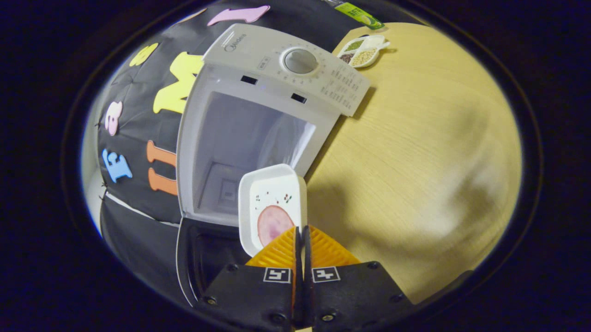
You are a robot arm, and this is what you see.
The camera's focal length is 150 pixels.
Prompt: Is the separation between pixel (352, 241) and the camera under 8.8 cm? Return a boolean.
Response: False

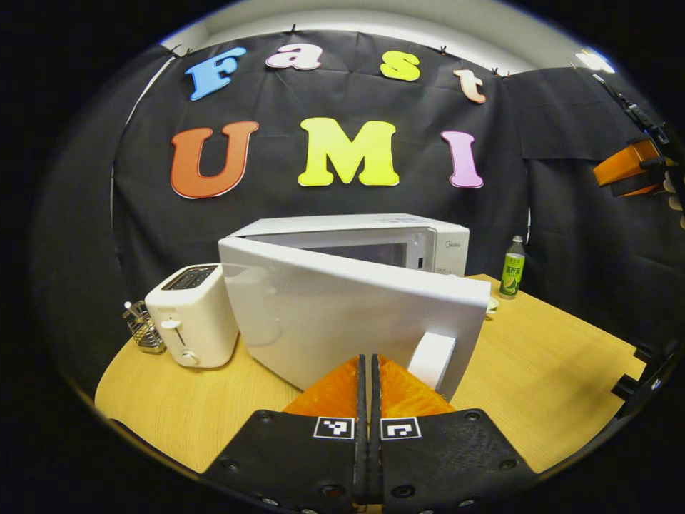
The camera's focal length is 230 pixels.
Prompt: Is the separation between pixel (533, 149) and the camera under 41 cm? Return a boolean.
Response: False

